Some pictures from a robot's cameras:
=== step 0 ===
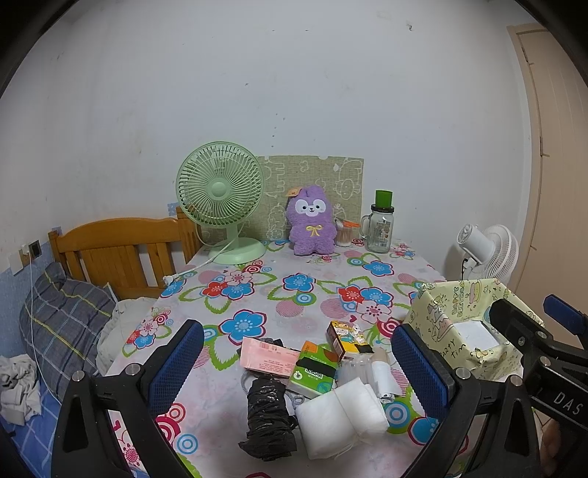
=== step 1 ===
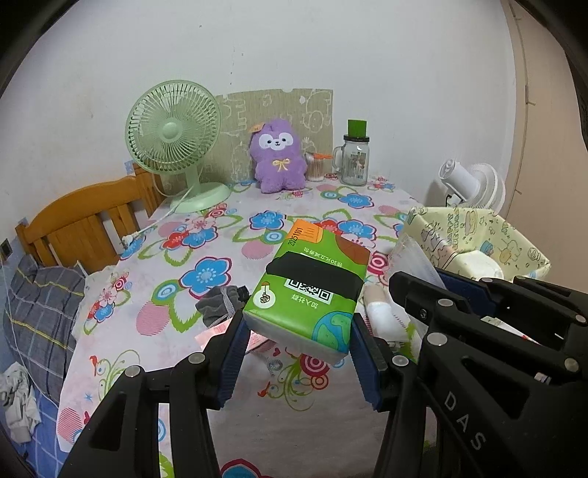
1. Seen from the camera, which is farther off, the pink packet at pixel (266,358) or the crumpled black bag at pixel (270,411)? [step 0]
That would be the pink packet.
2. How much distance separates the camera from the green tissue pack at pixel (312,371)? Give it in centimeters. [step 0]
It's roughly 25 centimetres from the lens.
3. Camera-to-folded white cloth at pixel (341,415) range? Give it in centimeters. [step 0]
The depth is 19 centimetres.
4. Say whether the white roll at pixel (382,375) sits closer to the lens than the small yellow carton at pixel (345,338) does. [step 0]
Yep.
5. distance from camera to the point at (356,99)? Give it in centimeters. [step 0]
Depth: 60 centimetres.
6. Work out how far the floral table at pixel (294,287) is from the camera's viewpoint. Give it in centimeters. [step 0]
Roughly 50 centimetres.
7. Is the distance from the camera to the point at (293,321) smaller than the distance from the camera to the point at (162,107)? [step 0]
Yep.
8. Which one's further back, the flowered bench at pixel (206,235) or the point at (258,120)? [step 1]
The point at (258,120) is further away.
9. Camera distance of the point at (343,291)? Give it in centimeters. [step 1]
Roughly 11 centimetres from the viewpoint.
